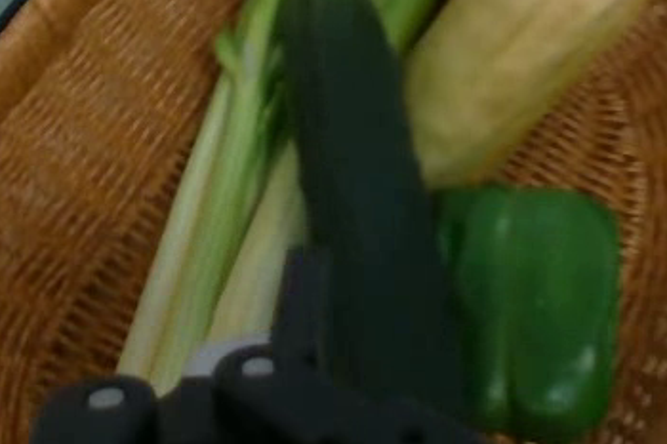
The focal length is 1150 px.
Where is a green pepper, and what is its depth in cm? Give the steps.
Pixel: (532, 256)
Opposite edges: (528, 189), (528, 439)
Apparent size = 439 - 189 = 250 px
Actual size ~ 7.8 cm
Distance from the camera = focal length * actual size / apparent size = 1150 * 7.8 / 250 = 35.9 cm
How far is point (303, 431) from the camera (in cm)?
12.1
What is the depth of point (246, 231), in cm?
40.5
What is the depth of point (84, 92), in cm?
41.9
